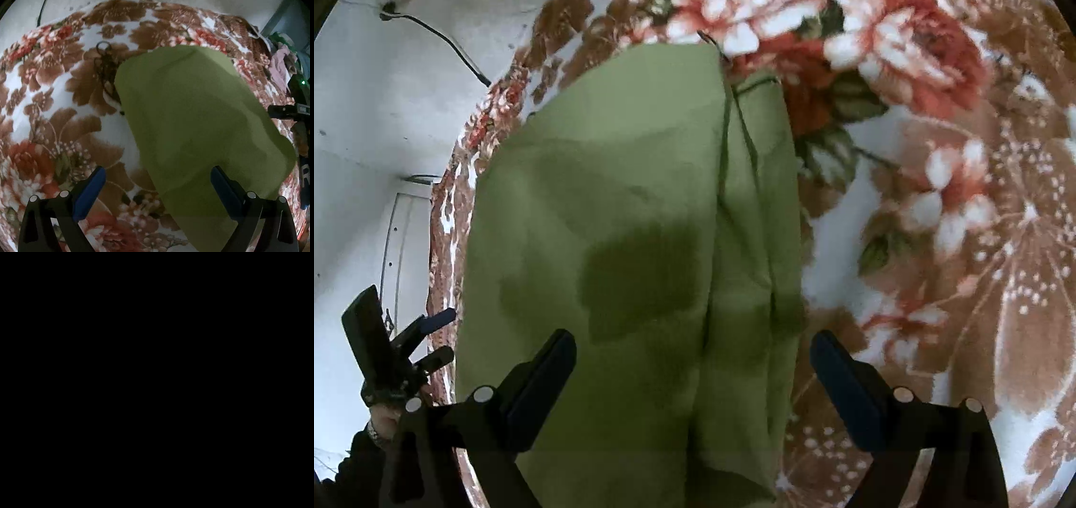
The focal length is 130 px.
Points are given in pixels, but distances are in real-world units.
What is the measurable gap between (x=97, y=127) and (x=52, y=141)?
3.42 inches

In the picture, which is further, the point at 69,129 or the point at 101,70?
the point at 101,70

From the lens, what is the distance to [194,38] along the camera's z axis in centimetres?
35.5

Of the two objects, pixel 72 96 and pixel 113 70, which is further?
pixel 113 70

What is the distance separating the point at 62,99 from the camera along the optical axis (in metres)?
0.200

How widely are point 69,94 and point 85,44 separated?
0.170 meters

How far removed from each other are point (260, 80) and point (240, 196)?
0.597 m

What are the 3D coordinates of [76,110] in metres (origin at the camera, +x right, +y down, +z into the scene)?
(-0.140, -0.029, 0.199)

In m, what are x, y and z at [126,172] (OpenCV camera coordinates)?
(-0.042, 0.069, 0.176)

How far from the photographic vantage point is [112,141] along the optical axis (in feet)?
0.627

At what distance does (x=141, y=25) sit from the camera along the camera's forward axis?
1.024 ft

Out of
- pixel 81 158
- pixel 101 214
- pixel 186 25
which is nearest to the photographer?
pixel 101 214

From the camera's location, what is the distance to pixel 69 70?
0.230 metres

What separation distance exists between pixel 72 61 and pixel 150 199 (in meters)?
0.341

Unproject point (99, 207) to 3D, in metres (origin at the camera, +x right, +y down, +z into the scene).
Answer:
(-0.082, 0.118, 0.146)

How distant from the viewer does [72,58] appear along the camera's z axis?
241 millimetres

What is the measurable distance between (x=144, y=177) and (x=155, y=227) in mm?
83

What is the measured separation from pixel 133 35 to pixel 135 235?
1.486ft

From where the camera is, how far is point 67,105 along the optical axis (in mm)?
198

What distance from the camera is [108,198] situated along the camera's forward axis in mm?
156

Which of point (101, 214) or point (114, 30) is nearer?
point (101, 214)

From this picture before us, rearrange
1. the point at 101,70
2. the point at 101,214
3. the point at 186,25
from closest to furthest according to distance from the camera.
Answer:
the point at 101,214 < the point at 101,70 < the point at 186,25

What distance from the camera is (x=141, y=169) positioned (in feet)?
0.601
